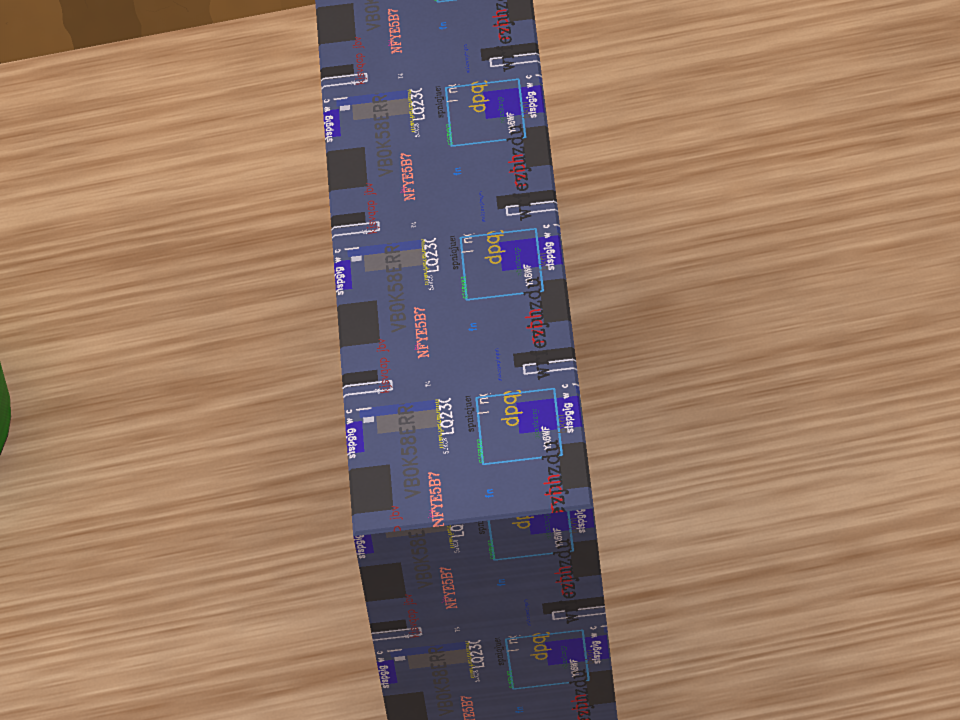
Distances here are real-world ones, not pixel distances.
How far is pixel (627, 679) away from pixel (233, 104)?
0.27m
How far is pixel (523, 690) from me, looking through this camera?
1.02m
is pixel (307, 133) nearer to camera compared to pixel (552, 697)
no
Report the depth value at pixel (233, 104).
1.35m
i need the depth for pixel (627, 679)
1.19m
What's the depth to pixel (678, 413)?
1.25m
